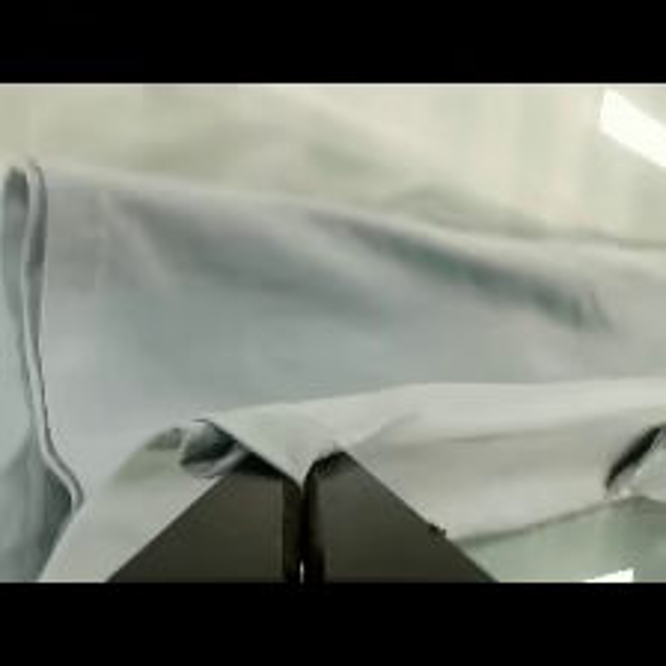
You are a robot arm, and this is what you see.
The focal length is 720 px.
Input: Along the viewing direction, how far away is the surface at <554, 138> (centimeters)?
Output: 44.3 centimeters
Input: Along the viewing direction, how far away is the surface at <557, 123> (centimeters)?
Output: 44.3 centimeters
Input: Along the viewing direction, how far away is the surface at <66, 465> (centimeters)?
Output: 24.7 centimeters
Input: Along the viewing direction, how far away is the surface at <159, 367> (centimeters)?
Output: 27.7 centimeters
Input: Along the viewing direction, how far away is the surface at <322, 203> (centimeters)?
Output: 32.2 centimeters
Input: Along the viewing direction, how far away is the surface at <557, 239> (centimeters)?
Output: 45.6 centimeters
